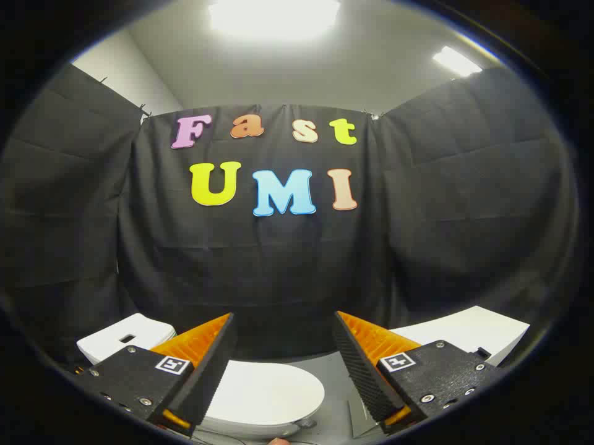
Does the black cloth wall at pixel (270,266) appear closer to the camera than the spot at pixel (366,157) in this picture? Yep
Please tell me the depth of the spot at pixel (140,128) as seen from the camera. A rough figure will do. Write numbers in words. One thousand one hundred twenty-five millimetres
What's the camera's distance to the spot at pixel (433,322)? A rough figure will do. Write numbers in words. Four hundred forty-three millimetres
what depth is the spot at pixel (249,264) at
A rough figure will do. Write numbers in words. One thousand sixty millimetres
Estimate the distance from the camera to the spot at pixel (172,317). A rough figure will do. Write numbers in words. Nine hundred eleven millimetres
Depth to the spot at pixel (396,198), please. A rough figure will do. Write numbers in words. One thousand one hundred thirty-nine millimetres
